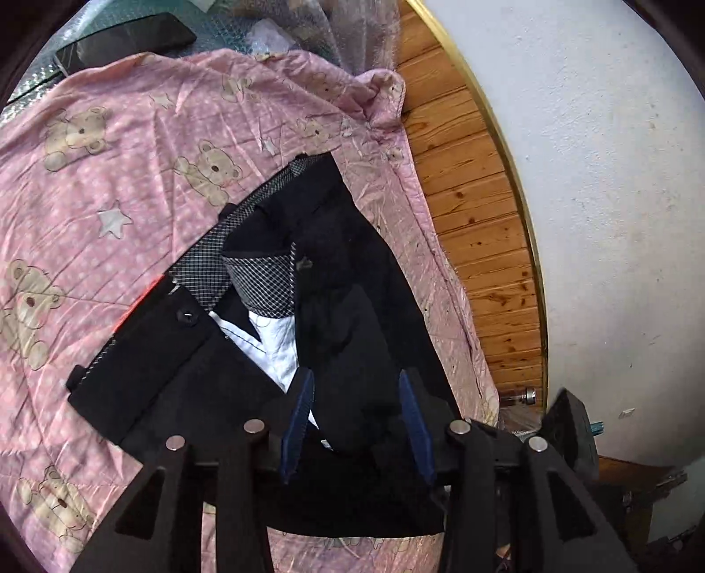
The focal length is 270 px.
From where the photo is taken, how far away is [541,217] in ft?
1.502

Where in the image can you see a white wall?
(617, 220)

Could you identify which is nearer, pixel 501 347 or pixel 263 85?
pixel 263 85

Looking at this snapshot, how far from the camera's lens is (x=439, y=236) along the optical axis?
58.5 cm

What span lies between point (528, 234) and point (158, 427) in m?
0.668

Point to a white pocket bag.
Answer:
(277, 339)

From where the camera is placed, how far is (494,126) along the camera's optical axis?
0.373 m

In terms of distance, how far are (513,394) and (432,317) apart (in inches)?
22.93

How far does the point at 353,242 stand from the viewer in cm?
31.6

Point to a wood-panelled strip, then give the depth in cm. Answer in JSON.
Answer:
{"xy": [476, 211], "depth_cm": 51.1}

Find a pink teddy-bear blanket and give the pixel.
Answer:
(110, 185)

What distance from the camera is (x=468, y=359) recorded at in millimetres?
674

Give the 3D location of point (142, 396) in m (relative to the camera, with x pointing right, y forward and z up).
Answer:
(-0.129, 0.122, -0.056)

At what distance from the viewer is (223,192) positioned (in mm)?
198

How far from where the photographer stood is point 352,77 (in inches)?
12.35

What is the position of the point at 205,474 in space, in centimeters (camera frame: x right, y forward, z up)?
(-4.7, 6.4, -5.4)

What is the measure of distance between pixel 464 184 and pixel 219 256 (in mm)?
485

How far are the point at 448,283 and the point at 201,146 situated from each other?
1.800 ft

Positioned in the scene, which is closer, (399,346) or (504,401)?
(399,346)

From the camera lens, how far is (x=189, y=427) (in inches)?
5.38

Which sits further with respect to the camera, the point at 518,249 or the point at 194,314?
the point at 518,249
